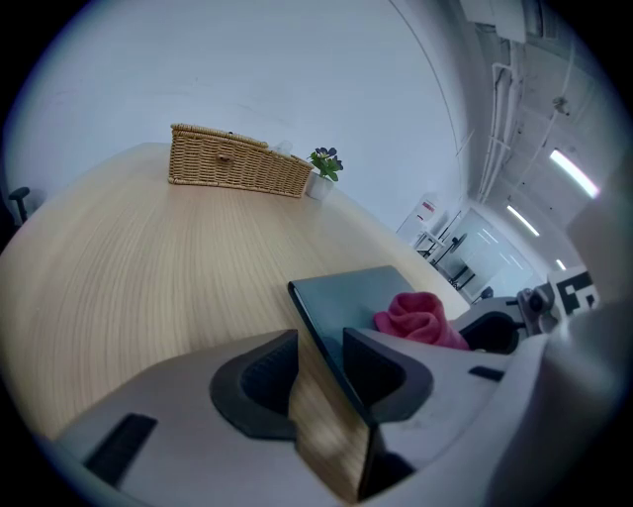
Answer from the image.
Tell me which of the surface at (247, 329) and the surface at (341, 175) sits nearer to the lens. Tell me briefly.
That would be the surface at (247, 329).
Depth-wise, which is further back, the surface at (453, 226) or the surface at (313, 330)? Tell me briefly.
The farther one is the surface at (453, 226).
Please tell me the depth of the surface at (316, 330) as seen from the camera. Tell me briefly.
Estimated at 11 cm.
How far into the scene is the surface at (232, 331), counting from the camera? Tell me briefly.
About 9 cm from the camera.
